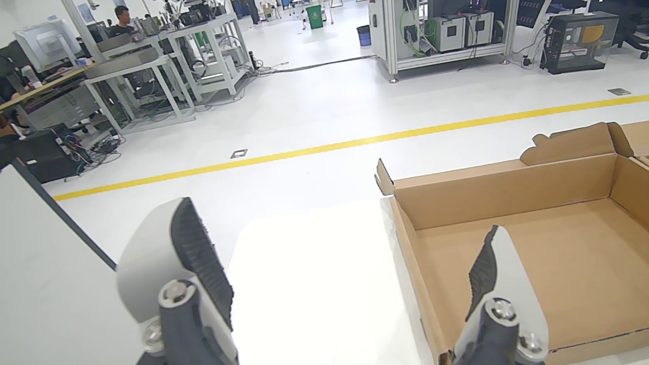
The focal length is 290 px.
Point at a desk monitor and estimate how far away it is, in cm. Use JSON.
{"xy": [51, 42], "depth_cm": 281.1}
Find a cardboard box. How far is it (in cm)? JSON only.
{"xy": [626, 260], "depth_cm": 31.2}
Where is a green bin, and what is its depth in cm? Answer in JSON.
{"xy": [313, 11], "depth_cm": 552.9}
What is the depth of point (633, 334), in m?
0.226
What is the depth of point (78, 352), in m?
0.433
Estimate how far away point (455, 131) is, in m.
1.990
